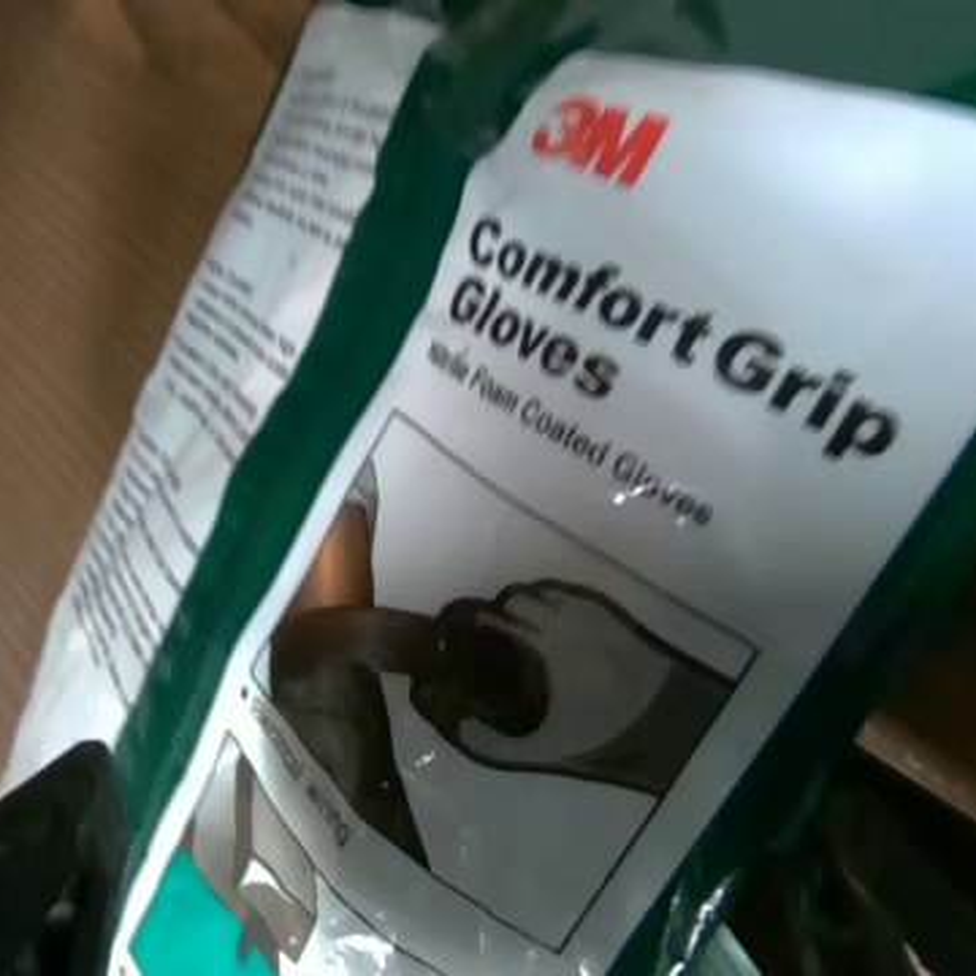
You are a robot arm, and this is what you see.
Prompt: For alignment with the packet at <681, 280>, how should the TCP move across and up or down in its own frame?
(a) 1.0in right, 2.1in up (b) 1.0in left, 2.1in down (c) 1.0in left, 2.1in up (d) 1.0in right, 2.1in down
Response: a

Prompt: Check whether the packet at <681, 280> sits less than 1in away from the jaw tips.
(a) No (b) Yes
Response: a

